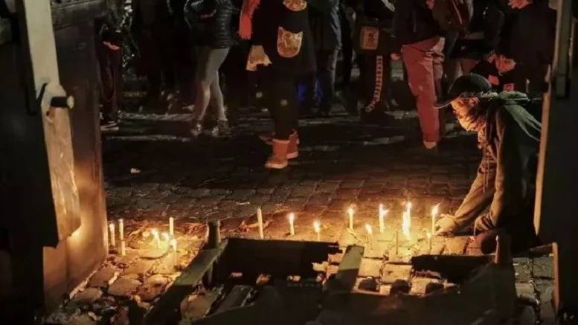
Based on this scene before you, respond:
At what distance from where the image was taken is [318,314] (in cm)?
440

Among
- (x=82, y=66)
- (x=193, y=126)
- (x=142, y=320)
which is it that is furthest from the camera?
(x=193, y=126)

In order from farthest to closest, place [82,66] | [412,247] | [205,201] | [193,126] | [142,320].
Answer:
[193,126]
[205,201]
[412,247]
[82,66]
[142,320]

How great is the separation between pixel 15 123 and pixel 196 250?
2.13 m

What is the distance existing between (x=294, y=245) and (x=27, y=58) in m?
2.01

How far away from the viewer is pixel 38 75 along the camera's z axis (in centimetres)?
469

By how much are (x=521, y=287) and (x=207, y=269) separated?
6.57 ft

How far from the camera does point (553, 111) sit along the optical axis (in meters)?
4.65

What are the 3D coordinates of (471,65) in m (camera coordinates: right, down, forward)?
(2.12, -1.12, 10.16)

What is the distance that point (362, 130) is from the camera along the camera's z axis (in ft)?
35.4

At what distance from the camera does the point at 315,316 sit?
14.5 feet

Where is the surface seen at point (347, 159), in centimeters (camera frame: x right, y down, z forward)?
(63, -3, 936)

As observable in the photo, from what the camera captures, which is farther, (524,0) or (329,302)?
(524,0)

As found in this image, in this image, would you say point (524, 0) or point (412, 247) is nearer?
point (412, 247)

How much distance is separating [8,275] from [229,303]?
1.30 metres

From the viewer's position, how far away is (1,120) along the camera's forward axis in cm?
475

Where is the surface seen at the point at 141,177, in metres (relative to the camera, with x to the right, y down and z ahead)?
(-1.51, 0.15, 8.95)

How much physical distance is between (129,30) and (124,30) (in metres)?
0.20

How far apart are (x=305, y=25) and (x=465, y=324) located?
4712mm

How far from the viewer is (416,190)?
802 centimetres

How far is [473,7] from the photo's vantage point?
957 centimetres

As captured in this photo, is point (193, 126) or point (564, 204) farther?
point (193, 126)

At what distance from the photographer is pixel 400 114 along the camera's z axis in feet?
38.4
